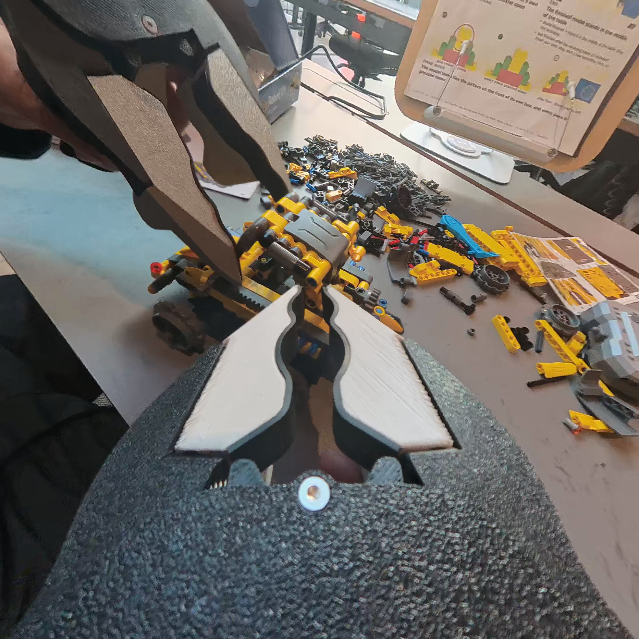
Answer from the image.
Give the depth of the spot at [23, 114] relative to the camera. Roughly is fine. 12 centimeters
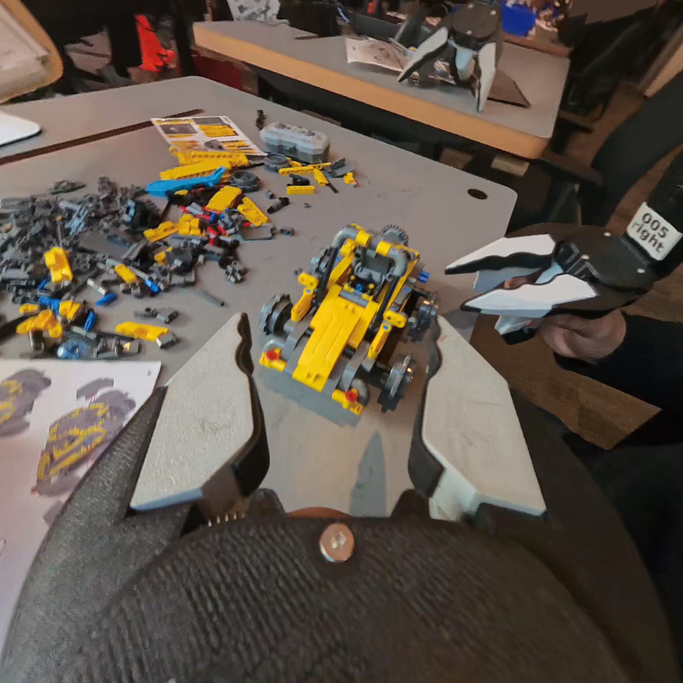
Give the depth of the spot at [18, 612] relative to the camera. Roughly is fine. 11 centimeters
